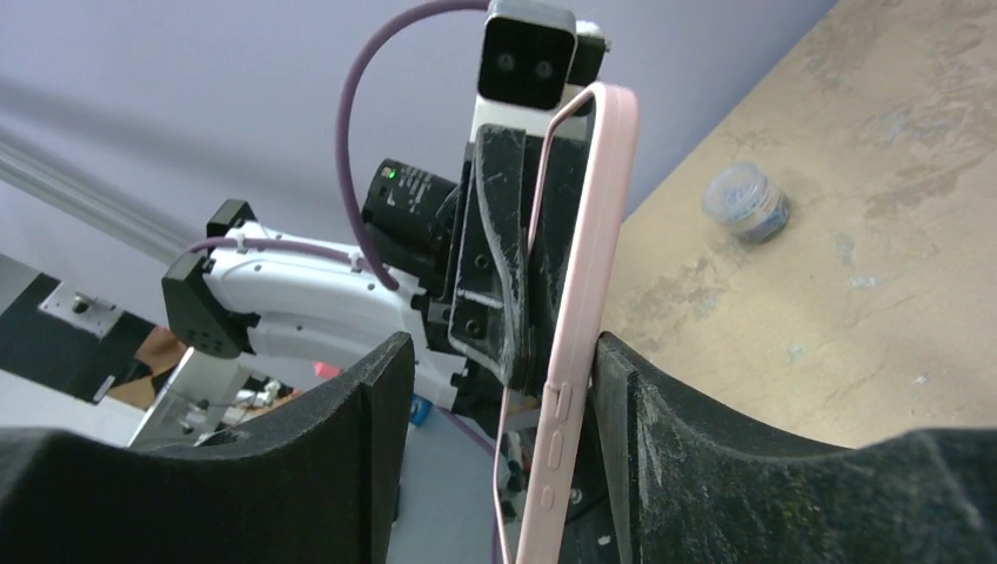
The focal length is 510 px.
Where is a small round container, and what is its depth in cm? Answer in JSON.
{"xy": [745, 205], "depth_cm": 44.1}
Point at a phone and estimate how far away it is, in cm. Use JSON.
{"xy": [614, 100], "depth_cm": 13.1}
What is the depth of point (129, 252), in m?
0.867
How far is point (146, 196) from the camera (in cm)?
68.5
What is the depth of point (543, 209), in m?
0.192
